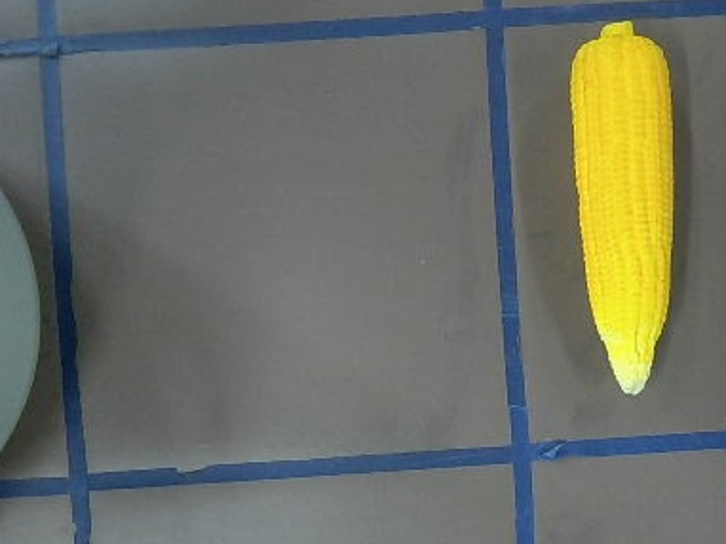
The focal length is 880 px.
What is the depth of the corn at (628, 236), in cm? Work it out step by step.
True size: about 18.9 cm
Edge pixels: (616, 24), (637, 392)
Size in the image = sqrt((637 - 616)^2 + (392 - 24)^2) = 369 px
Depth = focal length * true size / size in the image = 880 * 18.9 / 369 = 45.1 cm
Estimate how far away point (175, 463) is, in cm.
48.6
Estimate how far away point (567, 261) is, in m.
0.485
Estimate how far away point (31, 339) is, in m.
0.438
